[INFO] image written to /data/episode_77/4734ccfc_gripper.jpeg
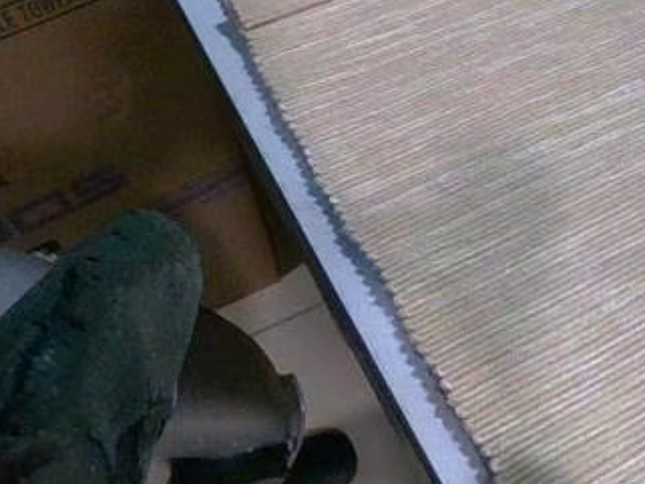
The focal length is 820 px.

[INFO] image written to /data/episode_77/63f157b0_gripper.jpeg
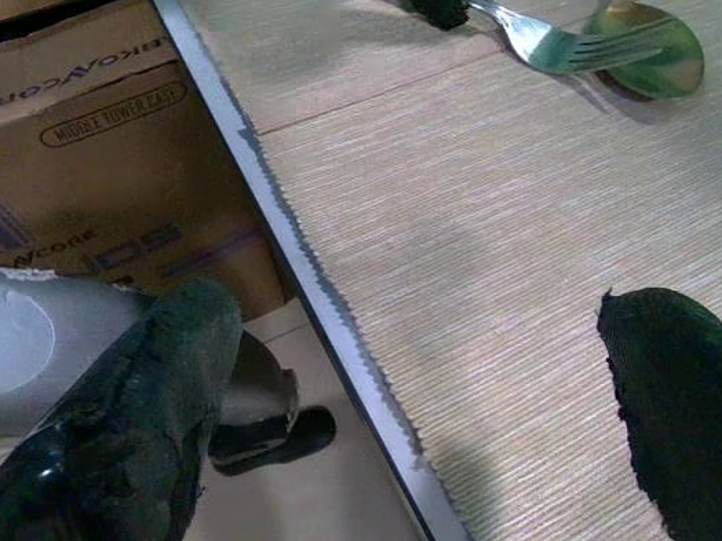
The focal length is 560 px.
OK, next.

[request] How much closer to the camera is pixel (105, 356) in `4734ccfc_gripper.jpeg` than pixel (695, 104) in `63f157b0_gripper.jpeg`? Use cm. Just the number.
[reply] 13.2
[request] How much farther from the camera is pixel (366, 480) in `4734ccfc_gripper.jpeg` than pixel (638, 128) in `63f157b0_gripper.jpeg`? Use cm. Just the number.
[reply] 61.3
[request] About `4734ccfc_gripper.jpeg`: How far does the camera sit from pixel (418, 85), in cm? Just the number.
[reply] 19.5
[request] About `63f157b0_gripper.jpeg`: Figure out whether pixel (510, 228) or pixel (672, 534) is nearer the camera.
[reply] pixel (672, 534)
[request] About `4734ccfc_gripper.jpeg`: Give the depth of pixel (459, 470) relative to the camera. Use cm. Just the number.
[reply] 15.1
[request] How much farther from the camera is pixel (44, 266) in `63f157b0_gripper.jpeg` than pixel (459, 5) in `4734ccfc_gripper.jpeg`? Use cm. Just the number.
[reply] 40.1
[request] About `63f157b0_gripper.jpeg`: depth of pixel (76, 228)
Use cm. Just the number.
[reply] 58.5
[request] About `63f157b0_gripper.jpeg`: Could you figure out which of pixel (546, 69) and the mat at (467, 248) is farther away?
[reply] pixel (546, 69)
